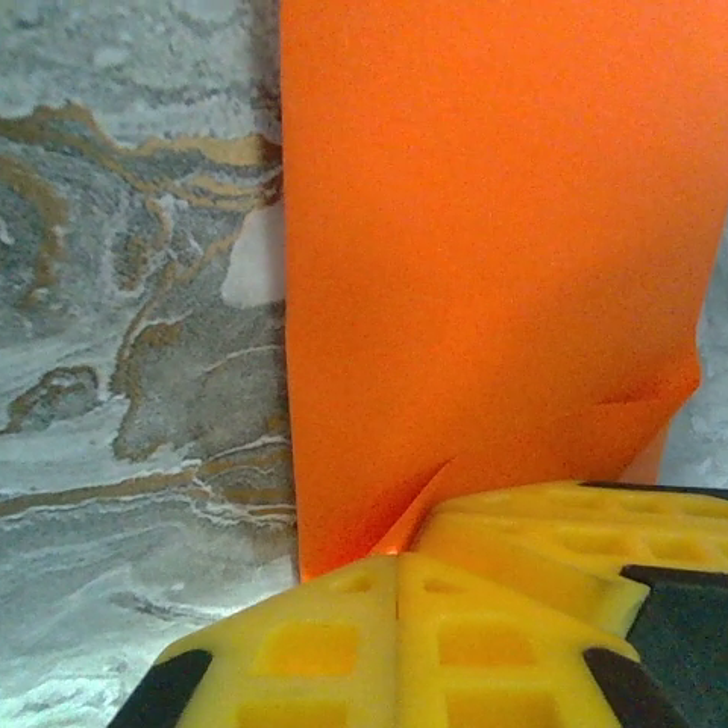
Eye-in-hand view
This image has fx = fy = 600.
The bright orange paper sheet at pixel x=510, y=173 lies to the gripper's right.
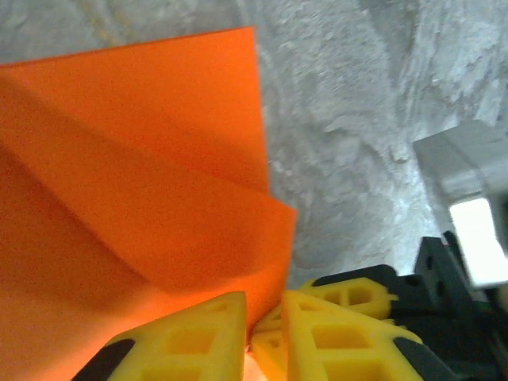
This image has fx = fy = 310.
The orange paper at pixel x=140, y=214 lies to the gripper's left.
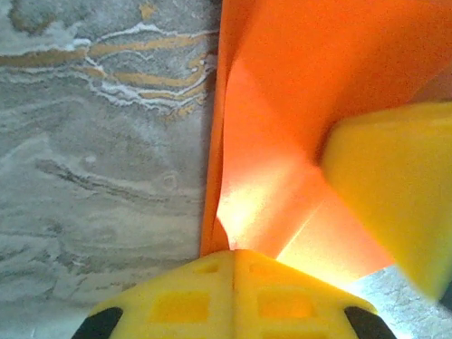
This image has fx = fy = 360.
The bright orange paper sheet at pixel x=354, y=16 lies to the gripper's right.
